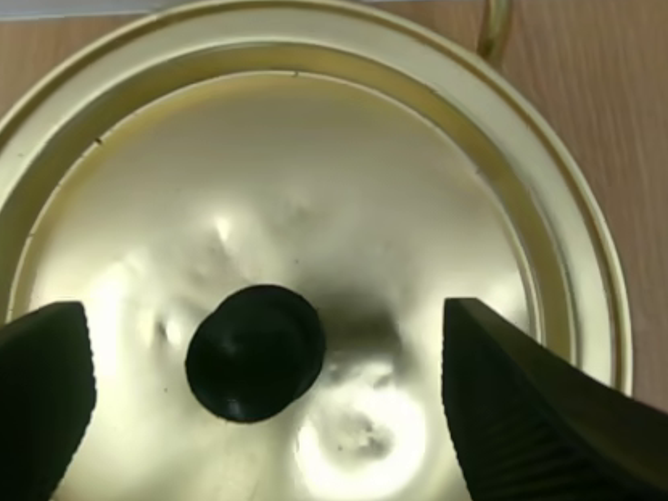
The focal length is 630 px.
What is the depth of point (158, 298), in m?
0.153
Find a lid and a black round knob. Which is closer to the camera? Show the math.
Lid: at (301, 144), depth ≈ 15.8 cm
Black round knob: at (255, 353), depth ≈ 13.1 cm
Comparison: 13.1 < 15.8
Answer: black round knob
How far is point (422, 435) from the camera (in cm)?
14.5
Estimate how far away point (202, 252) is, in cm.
15.3
